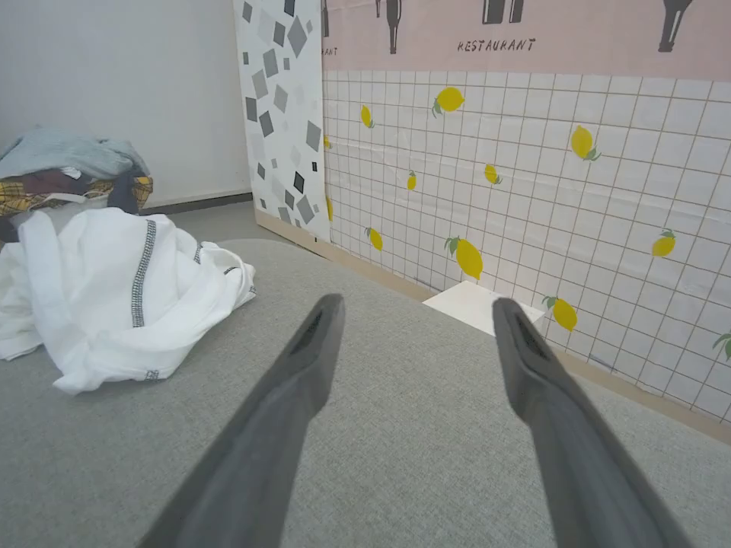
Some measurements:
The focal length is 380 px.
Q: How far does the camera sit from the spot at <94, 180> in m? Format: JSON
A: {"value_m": 1.23}
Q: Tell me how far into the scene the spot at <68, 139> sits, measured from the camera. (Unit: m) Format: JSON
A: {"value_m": 1.20}
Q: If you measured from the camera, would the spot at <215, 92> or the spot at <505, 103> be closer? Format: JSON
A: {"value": "spot at <505, 103>"}
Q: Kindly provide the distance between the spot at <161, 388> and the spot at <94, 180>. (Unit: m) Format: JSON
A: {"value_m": 1.24}
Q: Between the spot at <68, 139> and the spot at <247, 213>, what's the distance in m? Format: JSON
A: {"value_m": 0.73}
